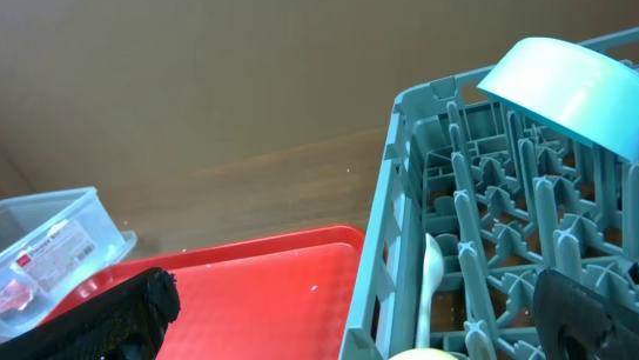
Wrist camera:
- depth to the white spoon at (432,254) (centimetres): 31
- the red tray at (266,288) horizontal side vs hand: left
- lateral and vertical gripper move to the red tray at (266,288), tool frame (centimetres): 9 to the left, then 22 down
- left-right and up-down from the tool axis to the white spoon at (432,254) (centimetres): 6 to the right, then 13 down
